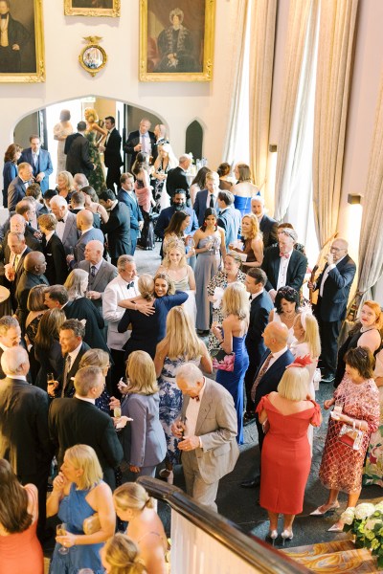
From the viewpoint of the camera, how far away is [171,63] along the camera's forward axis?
1459 centimetres

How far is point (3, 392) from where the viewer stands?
4.85 metres

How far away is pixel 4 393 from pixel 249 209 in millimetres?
7011

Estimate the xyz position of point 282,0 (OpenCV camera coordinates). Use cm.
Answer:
(151, -475, 1153)

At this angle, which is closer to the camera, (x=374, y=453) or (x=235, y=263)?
(x=374, y=453)

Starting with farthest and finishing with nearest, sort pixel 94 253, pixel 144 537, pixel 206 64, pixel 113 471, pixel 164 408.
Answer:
pixel 206 64 → pixel 94 253 → pixel 164 408 → pixel 113 471 → pixel 144 537

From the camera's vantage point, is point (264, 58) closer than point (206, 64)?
Yes

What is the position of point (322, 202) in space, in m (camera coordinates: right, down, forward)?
(1.72, -1.12, 9.18)

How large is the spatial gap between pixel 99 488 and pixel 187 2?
12299mm

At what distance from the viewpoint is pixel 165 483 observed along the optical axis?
13.1 feet

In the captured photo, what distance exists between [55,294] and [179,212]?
2.98 meters

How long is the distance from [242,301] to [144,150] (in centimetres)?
851

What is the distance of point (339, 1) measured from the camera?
8.59 meters

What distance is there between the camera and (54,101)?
1441 cm

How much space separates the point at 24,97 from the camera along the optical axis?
14.3 m

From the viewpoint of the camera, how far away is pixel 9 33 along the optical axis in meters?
13.7

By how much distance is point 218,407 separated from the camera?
16.5 feet

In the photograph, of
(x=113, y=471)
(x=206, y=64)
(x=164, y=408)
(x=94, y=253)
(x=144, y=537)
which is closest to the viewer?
(x=144, y=537)

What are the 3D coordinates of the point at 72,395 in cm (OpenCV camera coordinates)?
(-92, 84, 536)

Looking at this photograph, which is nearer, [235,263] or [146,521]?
[146,521]

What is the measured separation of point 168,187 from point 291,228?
379 cm

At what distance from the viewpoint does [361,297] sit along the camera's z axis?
316 inches

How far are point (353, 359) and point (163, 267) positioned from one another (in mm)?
2890
